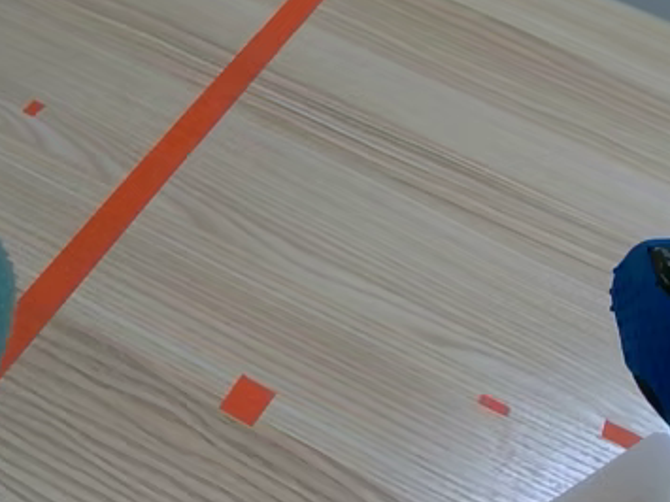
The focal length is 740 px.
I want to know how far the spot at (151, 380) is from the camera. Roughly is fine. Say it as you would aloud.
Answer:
Three hundred fifty-eight millimetres.
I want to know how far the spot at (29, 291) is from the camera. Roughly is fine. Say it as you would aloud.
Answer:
Three hundred seventy-six millimetres.
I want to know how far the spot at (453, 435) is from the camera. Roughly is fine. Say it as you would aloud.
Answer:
Three hundred fifty-five millimetres.
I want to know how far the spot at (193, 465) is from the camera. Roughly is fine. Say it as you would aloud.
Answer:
Three hundred thirty-nine millimetres.
